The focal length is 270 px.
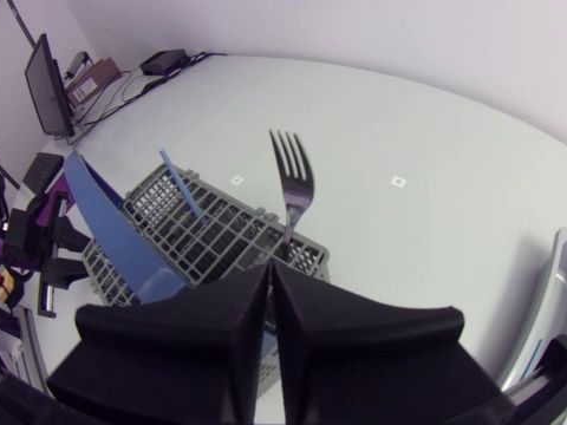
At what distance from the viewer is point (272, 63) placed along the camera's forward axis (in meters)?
0.628

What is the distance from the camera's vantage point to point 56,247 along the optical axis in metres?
0.239

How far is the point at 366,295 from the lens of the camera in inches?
10.30

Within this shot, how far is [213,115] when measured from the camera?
1.778 ft

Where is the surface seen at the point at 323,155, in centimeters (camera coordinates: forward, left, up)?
(38.9, -5.9, 8.4)

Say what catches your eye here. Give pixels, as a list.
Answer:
- fork (287, 177)

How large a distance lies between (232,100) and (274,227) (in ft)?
1.505

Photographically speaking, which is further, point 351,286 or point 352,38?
point 352,38

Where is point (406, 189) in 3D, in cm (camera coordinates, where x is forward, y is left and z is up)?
(32.0, -15.9, 2.8)

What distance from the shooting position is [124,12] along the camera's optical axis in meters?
0.897

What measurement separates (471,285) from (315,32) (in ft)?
1.917

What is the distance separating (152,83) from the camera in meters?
0.790

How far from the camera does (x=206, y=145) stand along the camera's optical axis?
0.481 meters

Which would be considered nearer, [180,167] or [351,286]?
[351,286]

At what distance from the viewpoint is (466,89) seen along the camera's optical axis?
388 mm

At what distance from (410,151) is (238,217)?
0.912 ft

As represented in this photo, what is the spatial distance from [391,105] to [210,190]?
0.356 metres
